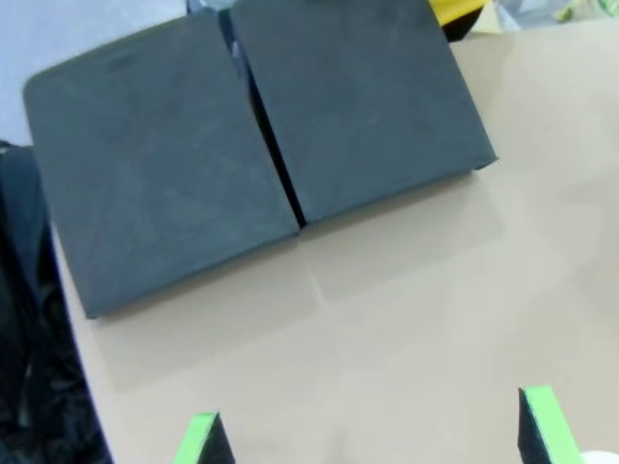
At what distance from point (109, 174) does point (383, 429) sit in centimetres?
35.4

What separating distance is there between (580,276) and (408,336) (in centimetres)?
21.5

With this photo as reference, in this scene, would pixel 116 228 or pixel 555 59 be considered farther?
pixel 555 59

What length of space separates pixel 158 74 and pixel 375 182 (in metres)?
0.239

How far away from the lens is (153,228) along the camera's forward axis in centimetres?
47.8

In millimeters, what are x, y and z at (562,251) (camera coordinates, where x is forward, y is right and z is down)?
(557, 285, 20)

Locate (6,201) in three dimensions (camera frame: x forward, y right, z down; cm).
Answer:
(74.9, -47.7, -5.2)

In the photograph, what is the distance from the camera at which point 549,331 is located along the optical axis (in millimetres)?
521

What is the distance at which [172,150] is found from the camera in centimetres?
49.0

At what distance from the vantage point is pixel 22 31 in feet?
6.167

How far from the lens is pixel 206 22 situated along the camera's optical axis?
512 mm

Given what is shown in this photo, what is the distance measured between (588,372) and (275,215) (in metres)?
0.368

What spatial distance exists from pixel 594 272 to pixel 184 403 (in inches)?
18.34

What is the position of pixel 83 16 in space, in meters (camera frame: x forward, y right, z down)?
(1.901, -0.920, -0.862)

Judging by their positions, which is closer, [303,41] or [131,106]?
[131,106]

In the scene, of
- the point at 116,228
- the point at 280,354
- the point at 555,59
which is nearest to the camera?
the point at 116,228

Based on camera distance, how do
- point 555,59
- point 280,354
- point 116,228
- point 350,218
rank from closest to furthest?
point 116,228 → point 280,354 → point 350,218 → point 555,59

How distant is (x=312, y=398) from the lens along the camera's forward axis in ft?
1.613

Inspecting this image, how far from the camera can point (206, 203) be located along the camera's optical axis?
0.487 meters

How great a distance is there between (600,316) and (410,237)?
23.4 centimetres

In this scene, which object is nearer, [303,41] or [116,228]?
[116,228]

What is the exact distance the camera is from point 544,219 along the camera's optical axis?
1.876 ft

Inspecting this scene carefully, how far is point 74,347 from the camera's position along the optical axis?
0.852m
